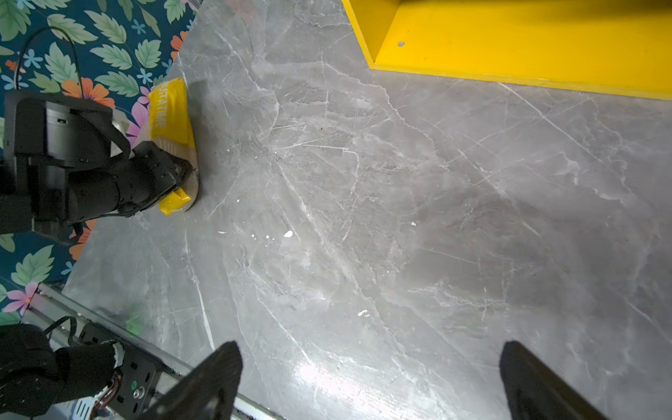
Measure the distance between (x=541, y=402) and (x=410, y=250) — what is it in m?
0.238

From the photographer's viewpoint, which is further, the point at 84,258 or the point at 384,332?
the point at 84,258

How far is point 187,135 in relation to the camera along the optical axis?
521 millimetres

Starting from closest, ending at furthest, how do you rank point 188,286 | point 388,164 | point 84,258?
point 388,164 < point 188,286 < point 84,258

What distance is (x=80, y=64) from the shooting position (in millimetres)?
625

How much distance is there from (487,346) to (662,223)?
0.190m

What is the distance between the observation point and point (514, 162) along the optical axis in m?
0.275

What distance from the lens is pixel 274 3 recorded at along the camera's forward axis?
0.584 m

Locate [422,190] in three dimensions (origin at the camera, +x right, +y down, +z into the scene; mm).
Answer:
(108, -23, 314)

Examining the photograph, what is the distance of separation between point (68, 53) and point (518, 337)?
90.7cm

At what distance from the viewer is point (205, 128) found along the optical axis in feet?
1.799

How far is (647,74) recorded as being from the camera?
22.9cm

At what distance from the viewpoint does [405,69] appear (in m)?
0.370

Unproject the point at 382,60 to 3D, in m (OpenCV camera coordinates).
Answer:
(0.073, -0.211, 0.387)

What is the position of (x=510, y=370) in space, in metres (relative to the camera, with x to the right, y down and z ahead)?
(0.056, 0.048, 0.079)

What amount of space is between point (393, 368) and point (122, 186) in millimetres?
382

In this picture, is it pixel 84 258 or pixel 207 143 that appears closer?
pixel 207 143

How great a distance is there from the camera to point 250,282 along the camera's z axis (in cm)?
39.0

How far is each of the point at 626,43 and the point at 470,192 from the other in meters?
0.225

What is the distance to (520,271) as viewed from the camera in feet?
0.802

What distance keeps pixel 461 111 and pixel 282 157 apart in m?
0.273

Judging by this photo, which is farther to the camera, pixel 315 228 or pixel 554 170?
pixel 315 228

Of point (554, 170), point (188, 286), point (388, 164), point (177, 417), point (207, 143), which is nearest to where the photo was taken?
point (177, 417)
